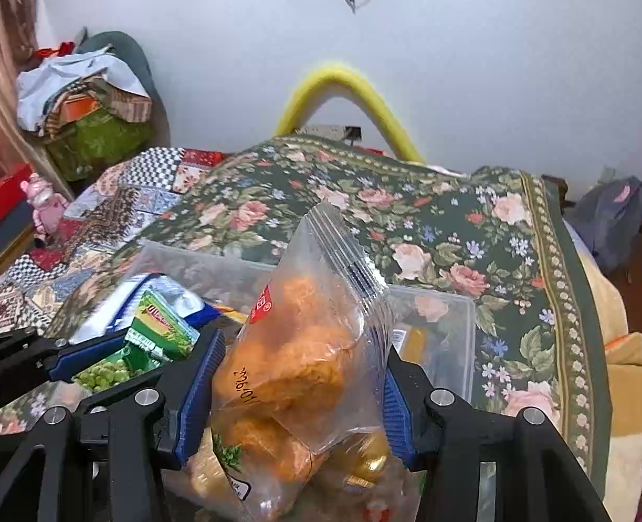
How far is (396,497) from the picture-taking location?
122mm

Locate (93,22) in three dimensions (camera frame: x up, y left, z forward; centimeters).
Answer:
(128.0, 116.7, 104.0)

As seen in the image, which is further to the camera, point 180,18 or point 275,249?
point 180,18

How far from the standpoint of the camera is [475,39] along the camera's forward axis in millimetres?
865

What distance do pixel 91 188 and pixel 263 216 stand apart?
93.4 centimetres

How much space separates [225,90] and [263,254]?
125.7 centimetres

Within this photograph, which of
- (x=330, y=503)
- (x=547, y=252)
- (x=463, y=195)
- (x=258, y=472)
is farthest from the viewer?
(x=463, y=195)

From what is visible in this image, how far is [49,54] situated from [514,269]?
2282 mm

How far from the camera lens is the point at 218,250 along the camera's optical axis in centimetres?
33.7

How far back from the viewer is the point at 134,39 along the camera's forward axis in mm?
1107

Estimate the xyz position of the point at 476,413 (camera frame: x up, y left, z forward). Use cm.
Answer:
(-3.8, -4.0, 6.9)

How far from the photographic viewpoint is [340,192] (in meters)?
0.490

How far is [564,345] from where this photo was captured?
0.233 m

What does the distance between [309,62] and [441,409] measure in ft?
4.328

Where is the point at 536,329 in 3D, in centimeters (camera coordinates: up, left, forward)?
(-6.4, -20.6, 25.5)

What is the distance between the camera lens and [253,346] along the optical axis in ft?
0.301

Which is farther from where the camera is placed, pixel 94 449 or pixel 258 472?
pixel 258 472

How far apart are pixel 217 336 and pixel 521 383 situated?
0.813 ft

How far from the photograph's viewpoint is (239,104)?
4.286ft

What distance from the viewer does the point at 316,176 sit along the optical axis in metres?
0.506

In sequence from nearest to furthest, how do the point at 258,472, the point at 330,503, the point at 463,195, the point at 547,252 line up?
the point at 258,472 < the point at 330,503 < the point at 547,252 < the point at 463,195

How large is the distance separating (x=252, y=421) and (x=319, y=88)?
1.320m

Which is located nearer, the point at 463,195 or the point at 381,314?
the point at 381,314
